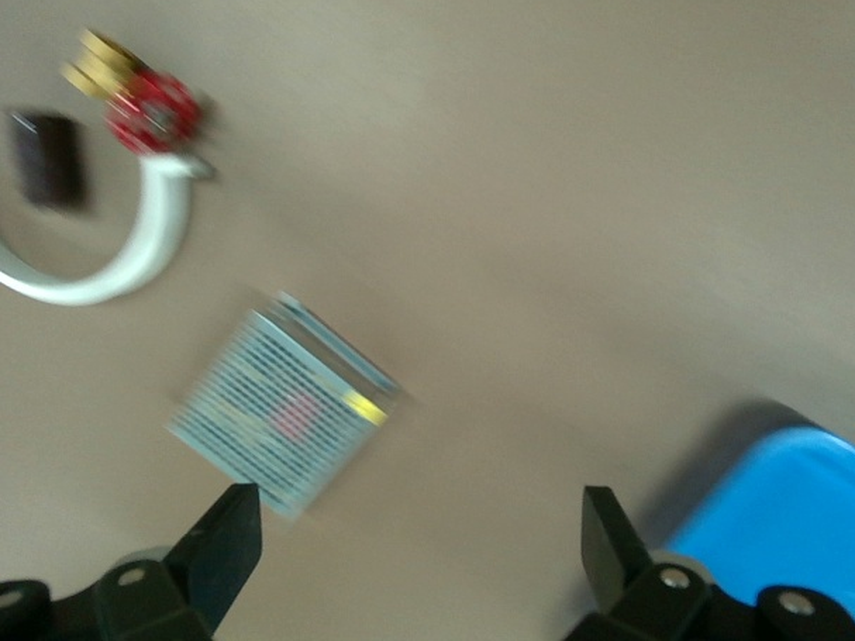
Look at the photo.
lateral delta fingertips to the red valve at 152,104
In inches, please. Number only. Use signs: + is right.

-6.6

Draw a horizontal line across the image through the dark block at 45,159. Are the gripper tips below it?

yes

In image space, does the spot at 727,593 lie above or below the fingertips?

below

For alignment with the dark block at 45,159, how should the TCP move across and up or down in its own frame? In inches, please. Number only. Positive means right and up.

(-10.0, 5.6)

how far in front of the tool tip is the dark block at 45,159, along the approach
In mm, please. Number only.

197

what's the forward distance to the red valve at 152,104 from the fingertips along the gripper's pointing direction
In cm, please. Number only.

16.8

